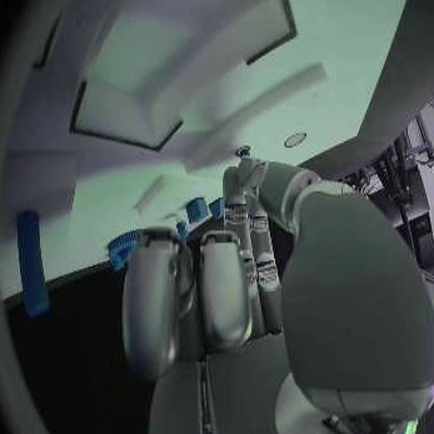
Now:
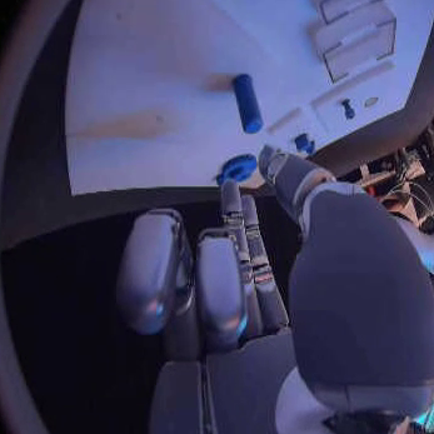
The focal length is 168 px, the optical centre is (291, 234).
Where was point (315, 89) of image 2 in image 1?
[171, 149]
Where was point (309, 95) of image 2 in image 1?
[166, 160]
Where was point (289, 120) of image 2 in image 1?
[160, 194]
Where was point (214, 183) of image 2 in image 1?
[114, 257]
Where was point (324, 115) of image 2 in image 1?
[216, 174]
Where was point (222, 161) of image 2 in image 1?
[104, 246]
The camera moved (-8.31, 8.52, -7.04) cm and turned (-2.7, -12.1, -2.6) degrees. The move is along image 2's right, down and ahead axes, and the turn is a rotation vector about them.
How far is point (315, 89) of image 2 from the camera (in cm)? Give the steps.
Same point in image 1: (171, 149)
Lens distortion: too large to triangulate
Depth ~ 16.8 cm
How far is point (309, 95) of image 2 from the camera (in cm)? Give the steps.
Same point in image 1: (166, 160)
Lens distortion: too large to triangulate
Depth ~ 17.5 cm
